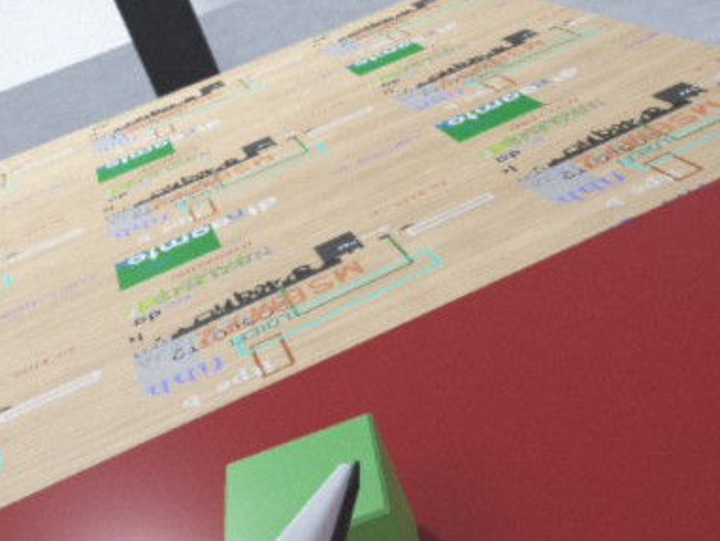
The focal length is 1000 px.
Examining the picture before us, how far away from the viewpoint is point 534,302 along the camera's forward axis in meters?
0.349

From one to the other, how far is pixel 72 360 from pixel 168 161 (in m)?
0.226

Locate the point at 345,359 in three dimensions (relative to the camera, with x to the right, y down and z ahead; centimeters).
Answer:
(-0.5, 3.1, 35.9)

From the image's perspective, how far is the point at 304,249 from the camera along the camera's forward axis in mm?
452

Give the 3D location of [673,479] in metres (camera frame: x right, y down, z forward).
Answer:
(0.080, 0.054, 0.254)

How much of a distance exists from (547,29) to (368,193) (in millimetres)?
210

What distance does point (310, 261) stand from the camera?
44.0 centimetres

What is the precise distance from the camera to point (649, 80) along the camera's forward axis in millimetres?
491

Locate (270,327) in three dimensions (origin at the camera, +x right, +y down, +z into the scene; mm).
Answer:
(-35, 22, 400)

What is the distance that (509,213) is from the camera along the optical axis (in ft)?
1.361

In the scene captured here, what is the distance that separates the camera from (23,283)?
53.1 centimetres

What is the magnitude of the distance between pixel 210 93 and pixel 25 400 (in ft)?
1.239

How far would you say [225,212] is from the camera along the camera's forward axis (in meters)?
0.525

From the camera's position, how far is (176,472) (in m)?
0.335

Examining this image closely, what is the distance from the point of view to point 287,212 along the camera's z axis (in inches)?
19.58
